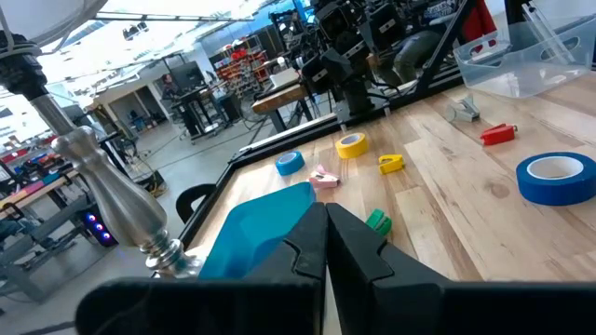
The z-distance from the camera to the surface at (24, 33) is 42.1 cm.
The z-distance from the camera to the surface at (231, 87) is 471.5 cm.
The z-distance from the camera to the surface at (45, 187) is 301.2 cm.
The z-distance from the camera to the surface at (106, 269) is 291.3 cm.
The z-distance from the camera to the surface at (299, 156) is 65.7 cm.
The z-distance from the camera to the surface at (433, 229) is 31.9 cm.
